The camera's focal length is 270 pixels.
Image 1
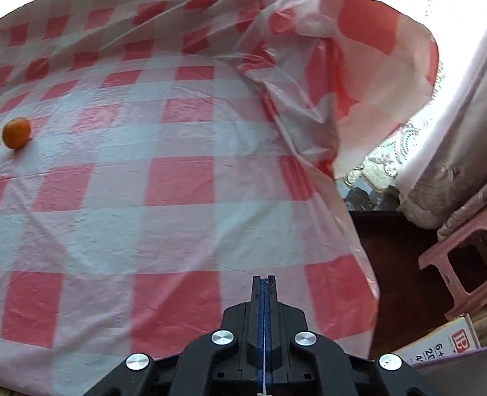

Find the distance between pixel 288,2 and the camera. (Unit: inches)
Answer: 9.3 inches
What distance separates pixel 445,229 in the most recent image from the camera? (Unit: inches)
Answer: 33.1 inches
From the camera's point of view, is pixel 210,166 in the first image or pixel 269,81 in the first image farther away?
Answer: Pixel 269,81 in the first image
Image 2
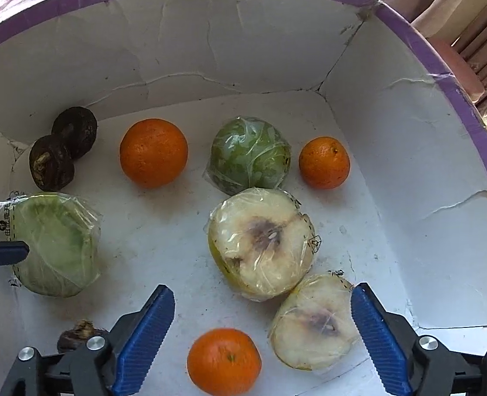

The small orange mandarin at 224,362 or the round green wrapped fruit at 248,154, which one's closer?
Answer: The small orange mandarin
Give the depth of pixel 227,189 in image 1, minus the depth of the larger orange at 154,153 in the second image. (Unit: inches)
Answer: 2.4 inches
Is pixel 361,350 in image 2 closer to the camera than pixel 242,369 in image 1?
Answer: No
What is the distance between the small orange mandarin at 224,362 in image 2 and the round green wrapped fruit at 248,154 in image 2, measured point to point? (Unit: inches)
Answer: 4.8 inches
